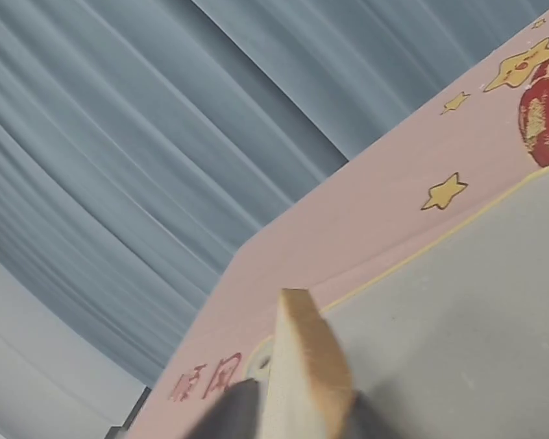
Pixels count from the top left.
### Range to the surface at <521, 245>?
5.1 inches

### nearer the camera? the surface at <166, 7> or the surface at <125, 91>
The surface at <166, 7>

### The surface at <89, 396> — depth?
108.2 inches

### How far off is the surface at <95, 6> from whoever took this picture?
37.4 inches

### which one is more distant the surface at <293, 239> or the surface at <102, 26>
The surface at <102, 26>

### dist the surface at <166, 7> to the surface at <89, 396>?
128.9 inches

